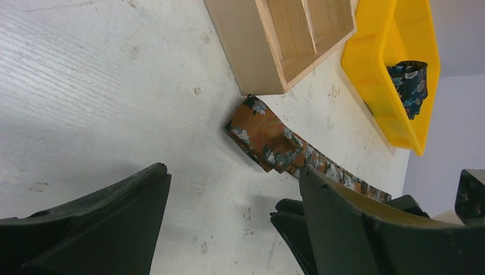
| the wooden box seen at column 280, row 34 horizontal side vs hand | Right |
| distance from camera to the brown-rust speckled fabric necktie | 0.23 m |
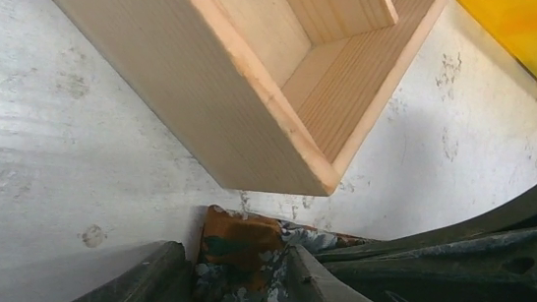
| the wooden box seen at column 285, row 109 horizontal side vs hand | Right |
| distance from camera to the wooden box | 0.11 m |
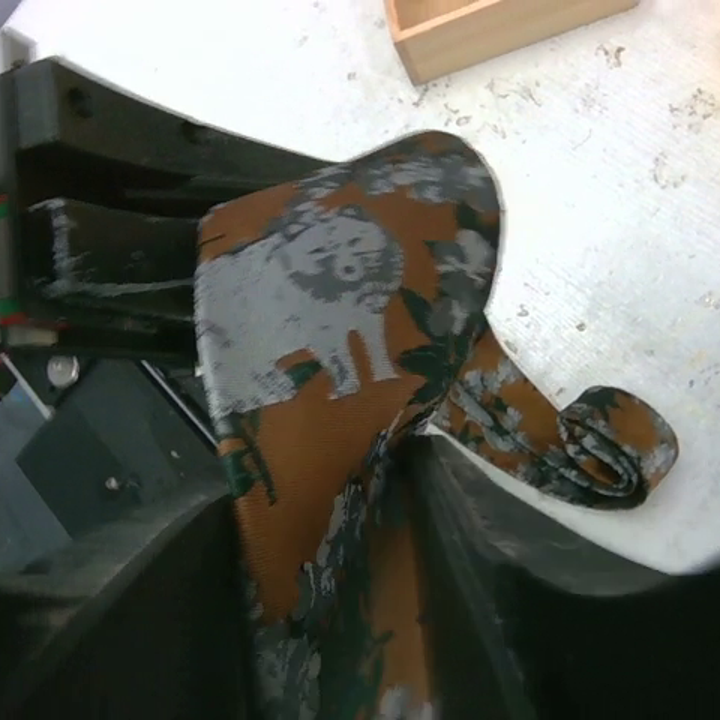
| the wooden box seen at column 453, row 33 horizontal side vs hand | Right |
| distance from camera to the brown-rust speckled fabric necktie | 0.11 m |
